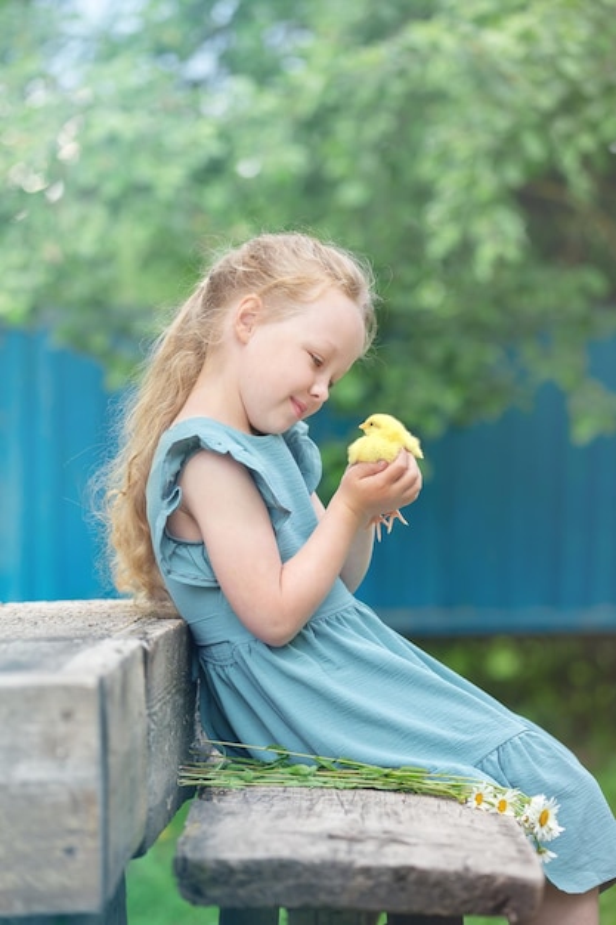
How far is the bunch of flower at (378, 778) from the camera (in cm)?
223.5
